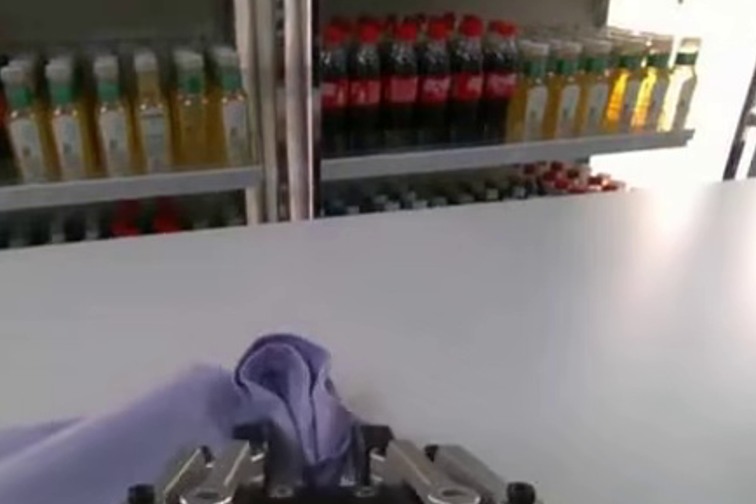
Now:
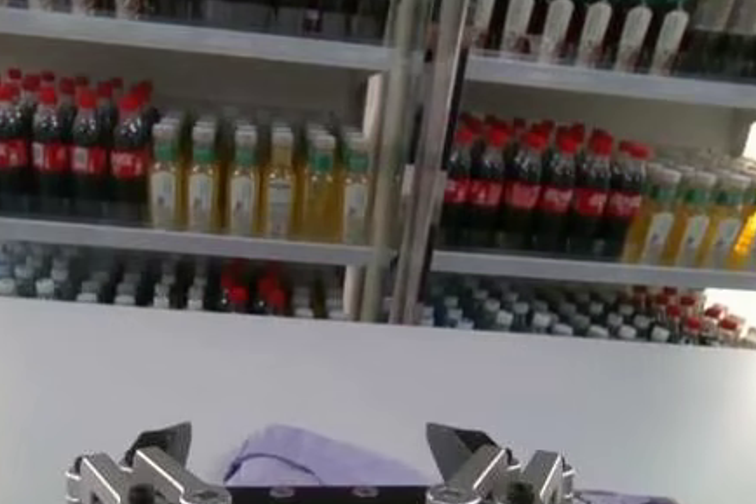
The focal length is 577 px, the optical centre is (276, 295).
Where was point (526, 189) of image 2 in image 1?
[405, 82]
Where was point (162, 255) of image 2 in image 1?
[43, 211]
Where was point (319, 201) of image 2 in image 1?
[198, 126]
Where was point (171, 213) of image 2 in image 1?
[41, 164]
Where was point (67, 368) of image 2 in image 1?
out of view
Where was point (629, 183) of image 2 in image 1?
[502, 62]
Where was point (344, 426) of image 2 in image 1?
[217, 325]
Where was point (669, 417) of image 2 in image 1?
[548, 261]
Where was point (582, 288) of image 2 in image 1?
[476, 176]
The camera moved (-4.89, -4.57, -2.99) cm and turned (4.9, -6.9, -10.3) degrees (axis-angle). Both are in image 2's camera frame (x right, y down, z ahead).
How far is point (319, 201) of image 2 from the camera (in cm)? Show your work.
Same point in image 1: (198, 126)
Lens distortion: small
Corrected for the turn = (198, 126) rotated by (-4.9, 6.9, 10.3) degrees = (295, 174)
Shift in y = 174 - 201 = -27 px
Pixels from centre = 174 - 295 = -121 px
Depth = (focal length × move down - pixels from centre × move ahead) / shift = (577 × (-4.57) - (-121) × (-2.99)) / (-27) = (-2636.89 - 361.79) / (-27) = -2998.68 / (-27) = 111.1 cm
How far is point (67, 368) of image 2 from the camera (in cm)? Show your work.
Same point in image 1: out of view, so can't triangulate
Depth ≈ 46.0 cm
